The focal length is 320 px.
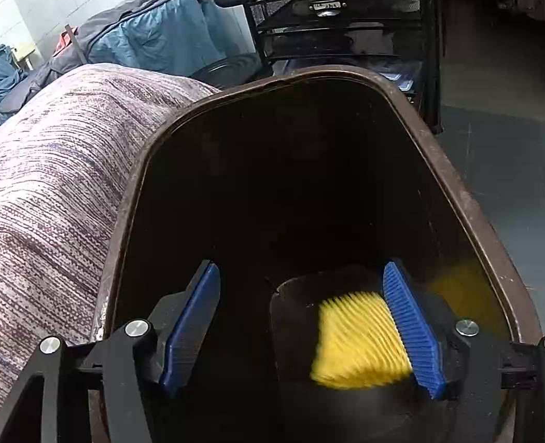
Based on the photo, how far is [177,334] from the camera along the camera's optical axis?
0.248 feet

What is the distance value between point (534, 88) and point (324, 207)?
150.4 cm

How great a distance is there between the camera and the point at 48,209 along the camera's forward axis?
0.175 m

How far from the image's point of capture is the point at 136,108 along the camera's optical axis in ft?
0.914

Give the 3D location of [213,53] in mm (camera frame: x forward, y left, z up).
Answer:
(995, 219, 580)

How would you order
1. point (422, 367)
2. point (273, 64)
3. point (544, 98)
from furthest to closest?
point (544, 98) > point (273, 64) > point (422, 367)

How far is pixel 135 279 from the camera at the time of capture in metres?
0.188

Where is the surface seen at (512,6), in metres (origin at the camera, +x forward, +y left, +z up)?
(1.433, -1.737, 1.542)

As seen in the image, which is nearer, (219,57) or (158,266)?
(158,266)

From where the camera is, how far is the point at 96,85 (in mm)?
265

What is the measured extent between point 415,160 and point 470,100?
51.43 inches

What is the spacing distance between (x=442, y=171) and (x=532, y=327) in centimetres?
9.3

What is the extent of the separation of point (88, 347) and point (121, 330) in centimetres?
1.6

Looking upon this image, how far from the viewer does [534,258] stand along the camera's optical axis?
0.663 metres

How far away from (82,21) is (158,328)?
7.340 feet

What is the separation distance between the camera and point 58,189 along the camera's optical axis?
0.604ft

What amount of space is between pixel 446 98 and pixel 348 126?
4.013 feet

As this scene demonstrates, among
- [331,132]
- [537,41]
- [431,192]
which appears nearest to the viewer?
[431,192]

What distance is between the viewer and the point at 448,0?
192.3 centimetres

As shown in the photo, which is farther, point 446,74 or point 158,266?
point 446,74

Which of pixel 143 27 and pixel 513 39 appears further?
pixel 513 39

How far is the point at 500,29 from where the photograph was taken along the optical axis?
4.807 ft

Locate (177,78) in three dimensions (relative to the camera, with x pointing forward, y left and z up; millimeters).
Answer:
(365, 125, 178)
